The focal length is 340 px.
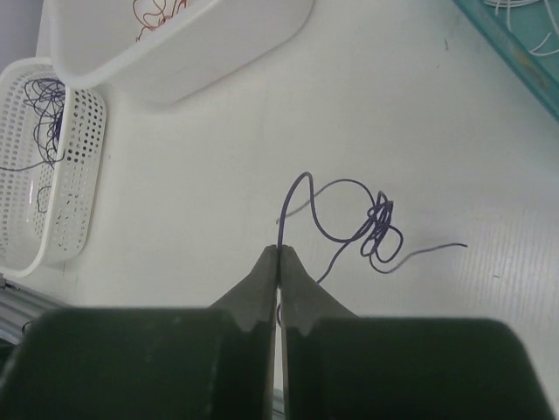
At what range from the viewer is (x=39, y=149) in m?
0.676

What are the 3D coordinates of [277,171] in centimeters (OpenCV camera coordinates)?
(-0.4, -5.5, 43.9)

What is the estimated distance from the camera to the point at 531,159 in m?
0.318

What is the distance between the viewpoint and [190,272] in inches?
19.30

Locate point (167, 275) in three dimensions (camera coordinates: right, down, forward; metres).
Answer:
(-0.170, 0.091, 0.511)

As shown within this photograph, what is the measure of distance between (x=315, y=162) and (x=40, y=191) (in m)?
0.578

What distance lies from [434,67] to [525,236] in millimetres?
195

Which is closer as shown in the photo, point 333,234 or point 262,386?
point 262,386

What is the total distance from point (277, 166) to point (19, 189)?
1.831 ft

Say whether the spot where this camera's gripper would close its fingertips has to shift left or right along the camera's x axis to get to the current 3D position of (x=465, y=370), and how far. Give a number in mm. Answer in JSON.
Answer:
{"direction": "right", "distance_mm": 18}

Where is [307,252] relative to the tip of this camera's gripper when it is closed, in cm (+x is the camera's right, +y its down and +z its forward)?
(3.4, 2.8, 26.3)

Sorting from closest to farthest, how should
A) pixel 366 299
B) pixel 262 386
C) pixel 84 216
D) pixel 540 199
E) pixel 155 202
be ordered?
pixel 262 386 < pixel 540 199 < pixel 366 299 < pixel 155 202 < pixel 84 216

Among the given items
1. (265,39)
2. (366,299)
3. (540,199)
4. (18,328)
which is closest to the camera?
(540,199)

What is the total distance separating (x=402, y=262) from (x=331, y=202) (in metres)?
0.103

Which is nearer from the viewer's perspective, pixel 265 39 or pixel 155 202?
pixel 265 39

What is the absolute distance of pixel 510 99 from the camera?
32.9 centimetres

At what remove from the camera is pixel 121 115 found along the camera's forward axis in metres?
0.584

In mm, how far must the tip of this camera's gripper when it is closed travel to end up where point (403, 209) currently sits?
256

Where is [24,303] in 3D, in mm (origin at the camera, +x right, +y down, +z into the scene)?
(-513, 177, 677)

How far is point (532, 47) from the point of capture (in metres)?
0.322

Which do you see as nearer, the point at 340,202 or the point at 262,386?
the point at 262,386

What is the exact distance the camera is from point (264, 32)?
400 mm

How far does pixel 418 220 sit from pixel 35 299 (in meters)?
0.719

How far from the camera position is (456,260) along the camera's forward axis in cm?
34.1

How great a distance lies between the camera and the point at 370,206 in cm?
38.2

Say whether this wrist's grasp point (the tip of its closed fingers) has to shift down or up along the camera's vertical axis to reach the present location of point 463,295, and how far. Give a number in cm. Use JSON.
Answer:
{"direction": "down", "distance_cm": 6.2}

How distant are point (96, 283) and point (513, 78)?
25.61 inches
